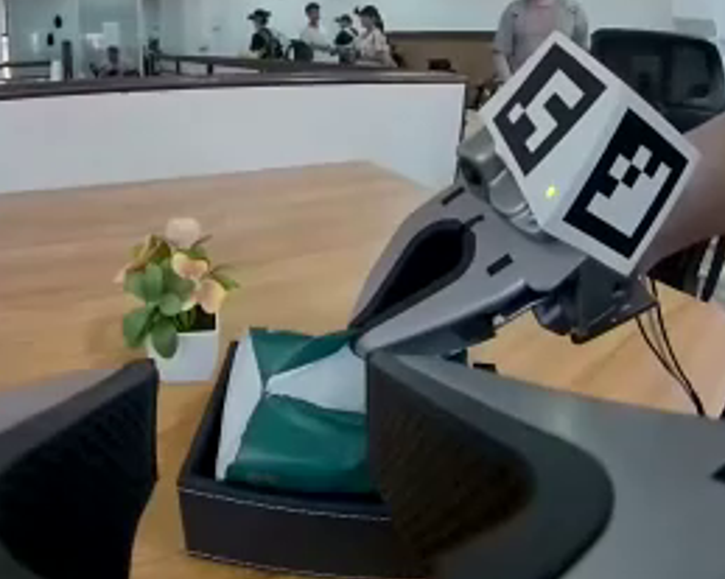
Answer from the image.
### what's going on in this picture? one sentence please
a gripper with a marker cube on top reaches toward a green and white item in a black box on a wooden table, with a small potted plant nearby and people in the background.

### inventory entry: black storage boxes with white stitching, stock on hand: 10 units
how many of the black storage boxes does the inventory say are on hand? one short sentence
the inventory lists 10 units on hand.

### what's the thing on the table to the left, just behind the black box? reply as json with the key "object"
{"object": "small potted plant with flowers"}

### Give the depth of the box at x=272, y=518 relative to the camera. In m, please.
0.240

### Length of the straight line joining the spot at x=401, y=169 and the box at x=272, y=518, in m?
1.250

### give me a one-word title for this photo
gripping

